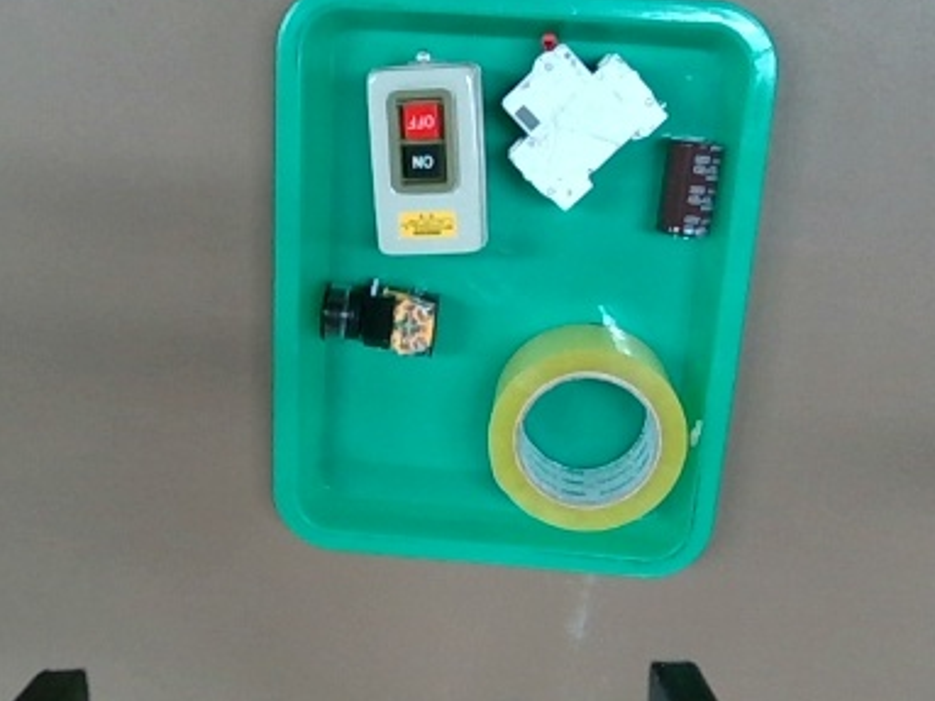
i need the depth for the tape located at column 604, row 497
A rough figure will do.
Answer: 547 millimeters.
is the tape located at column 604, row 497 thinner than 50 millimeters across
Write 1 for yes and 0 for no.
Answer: 0
